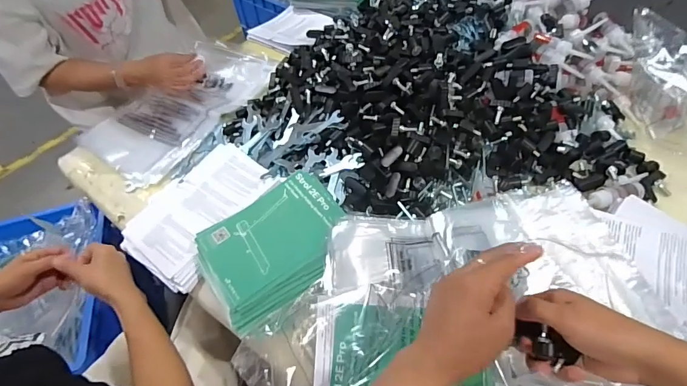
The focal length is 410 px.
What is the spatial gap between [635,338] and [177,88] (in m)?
0.84

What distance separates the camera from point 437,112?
62.6cm

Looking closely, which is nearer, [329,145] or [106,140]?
[329,145]

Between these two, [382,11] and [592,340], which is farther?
[382,11]

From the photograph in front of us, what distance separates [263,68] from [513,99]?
0.50 metres

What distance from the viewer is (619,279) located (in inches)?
16.89

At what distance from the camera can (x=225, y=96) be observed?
2.708 ft

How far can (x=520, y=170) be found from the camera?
2.014 ft

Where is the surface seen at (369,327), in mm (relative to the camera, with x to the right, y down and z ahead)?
(30, 154, 477)

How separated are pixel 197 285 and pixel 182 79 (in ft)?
1.56

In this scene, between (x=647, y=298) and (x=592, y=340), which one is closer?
(x=592, y=340)

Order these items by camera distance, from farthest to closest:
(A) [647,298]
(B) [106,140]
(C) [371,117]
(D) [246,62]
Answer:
(D) [246,62] > (B) [106,140] > (C) [371,117] > (A) [647,298]

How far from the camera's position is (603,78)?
2.334 ft

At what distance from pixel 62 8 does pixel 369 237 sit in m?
0.79

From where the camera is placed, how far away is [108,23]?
2.847 feet

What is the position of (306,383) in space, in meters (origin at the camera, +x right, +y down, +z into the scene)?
(-0.042, 0.218, 0.475)

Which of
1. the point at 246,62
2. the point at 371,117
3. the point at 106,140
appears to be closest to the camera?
the point at 371,117

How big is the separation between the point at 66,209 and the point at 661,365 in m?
1.32

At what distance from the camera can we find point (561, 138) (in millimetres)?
622

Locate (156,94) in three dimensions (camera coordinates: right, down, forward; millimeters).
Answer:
(-389, -205, 862)

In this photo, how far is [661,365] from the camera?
312 mm

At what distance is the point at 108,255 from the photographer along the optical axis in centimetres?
57.3

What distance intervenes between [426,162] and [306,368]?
31.1cm
